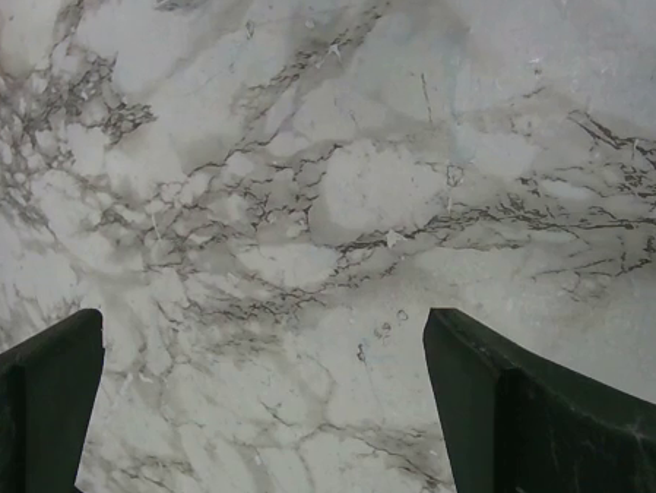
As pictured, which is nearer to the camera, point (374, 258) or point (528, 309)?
point (528, 309)

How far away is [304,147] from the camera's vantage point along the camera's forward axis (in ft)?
0.959

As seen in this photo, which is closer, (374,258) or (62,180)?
(374,258)

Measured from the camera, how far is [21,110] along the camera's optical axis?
19.37 inches

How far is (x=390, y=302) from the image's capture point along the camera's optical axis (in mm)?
279

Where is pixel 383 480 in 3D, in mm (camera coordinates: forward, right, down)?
(308, 29, 124)

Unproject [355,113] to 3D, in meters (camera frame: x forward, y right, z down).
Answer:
(0.268, 0.013, -0.062)

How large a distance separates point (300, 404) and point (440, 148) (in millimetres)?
175

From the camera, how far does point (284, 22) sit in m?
0.283

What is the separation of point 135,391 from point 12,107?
279mm

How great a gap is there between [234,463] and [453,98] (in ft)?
0.944

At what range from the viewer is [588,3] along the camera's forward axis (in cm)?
19.9

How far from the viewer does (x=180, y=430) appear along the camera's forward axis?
1.423 feet

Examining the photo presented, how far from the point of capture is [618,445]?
6.7 cm

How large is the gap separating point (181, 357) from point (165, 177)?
0.130 m

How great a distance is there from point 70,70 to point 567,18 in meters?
0.359

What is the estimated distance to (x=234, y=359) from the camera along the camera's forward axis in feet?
1.211

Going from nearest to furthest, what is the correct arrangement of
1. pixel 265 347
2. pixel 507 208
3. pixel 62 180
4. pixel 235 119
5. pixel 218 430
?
pixel 507 208, pixel 235 119, pixel 265 347, pixel 218 430, pixel 62 180

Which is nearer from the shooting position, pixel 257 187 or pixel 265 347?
pixel 257 187

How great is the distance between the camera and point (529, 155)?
8.75 inches

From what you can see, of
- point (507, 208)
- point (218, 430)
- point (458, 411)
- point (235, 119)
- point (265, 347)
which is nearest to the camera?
point (458, 411)

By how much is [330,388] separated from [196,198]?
14.3 cm

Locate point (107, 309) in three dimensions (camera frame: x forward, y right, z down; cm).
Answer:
(46.7, -18.4, 5.2)
